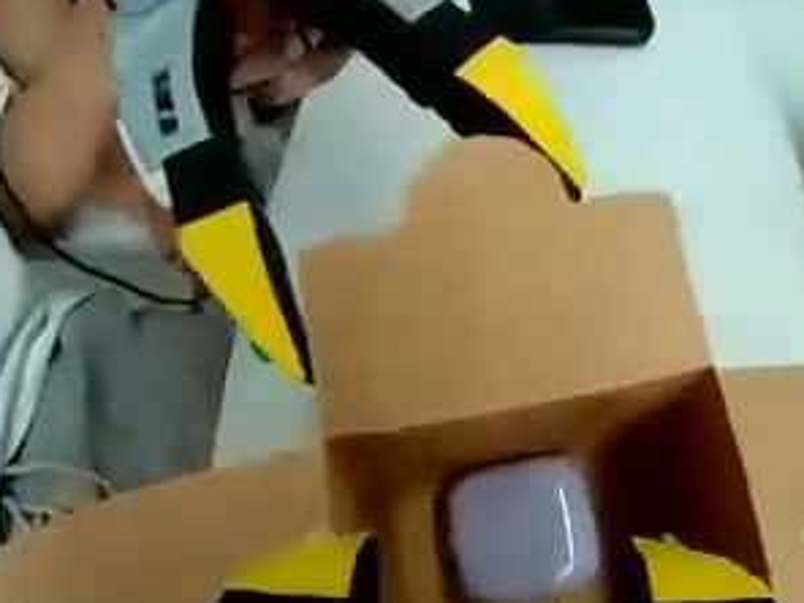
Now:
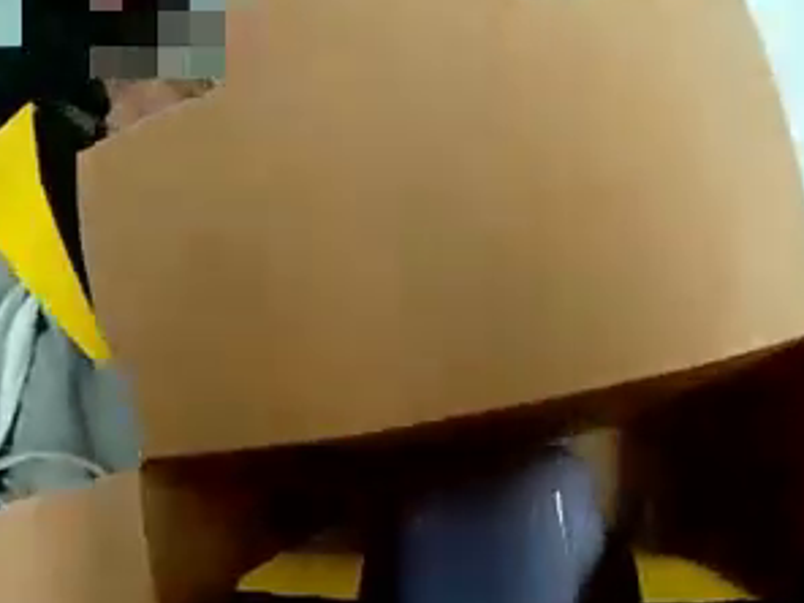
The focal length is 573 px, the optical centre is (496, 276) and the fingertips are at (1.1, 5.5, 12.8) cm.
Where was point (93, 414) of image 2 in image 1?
[98, 436]
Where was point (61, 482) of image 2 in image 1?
[71, 492]
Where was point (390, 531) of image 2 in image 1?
[439, 510]
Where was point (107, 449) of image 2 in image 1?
[115, 468]
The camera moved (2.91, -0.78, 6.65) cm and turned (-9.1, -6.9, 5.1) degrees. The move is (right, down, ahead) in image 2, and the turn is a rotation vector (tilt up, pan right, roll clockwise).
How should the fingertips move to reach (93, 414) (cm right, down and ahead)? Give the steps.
In image 1: (98, 436)
Lens distortion: too large to triangulate
Depth ≈ 25.5 cm
Right of the camera ≈ -22.5 cm
Down from the camera ≈ 7.7 cm
Offset = (right, down, depth) - fingertips = (-22.5, 7.7, 25.5) - (1.1, 5.5, 12.8) = (-23.6, 2.2, 12.7) cm
Between the fingers? no
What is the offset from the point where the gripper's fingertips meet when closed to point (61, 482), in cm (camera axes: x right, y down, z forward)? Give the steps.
In image 1: (71, 492)
Lens distortion: too large to triangulate
Depth ≈ 22.2 cm
Right of the camera ≈ -22.9 cm
Down from the camera ≈ 10.9 cm
Offset = (right, down, depth) - fingertips = (-22.9, 10.9, 22.2) - (1.1, 5.5, 12.8) = (-24.0, 5.4, 9.4) cm
Between the fingers? no
